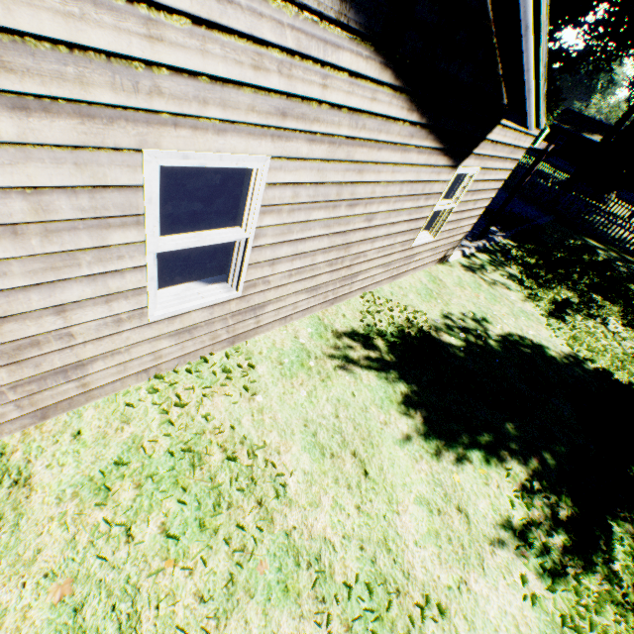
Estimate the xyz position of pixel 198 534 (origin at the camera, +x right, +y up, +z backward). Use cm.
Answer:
(-105, -193, -281)

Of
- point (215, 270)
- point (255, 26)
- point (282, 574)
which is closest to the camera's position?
point (255, 26)

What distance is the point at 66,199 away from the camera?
76.8 inches

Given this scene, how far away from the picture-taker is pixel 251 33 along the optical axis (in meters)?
2.01

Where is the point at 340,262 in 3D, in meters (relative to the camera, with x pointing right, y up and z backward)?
(0.35, 0.84, -4.83)

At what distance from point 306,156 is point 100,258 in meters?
1.96

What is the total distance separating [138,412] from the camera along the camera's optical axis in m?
3.38

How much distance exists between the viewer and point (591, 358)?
24.5 ft

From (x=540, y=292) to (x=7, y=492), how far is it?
11567mm

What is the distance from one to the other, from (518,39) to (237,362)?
467 centimetres

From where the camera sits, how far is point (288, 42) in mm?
2191

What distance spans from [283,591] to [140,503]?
1469 mm

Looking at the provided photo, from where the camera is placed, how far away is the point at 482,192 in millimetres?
7082

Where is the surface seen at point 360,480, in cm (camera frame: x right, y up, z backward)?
(49, -187, -362)

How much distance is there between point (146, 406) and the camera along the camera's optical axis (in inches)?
136

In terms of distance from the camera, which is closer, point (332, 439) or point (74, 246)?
point (74, 246)

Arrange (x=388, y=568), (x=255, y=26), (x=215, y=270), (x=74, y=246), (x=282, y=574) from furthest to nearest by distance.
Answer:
1. (x=215, y=270)
2. (x=388, y=568)
3. (x=282, y=574)
4. (x=74, y=246)
5. (x=255, y=26)

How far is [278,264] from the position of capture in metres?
3.83

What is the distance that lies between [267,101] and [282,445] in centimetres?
333

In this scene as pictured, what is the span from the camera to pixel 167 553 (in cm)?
265

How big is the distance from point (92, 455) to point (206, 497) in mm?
1137

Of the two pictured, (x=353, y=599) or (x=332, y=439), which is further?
(x=332, y=439)

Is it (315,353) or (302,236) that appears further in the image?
(315,353)
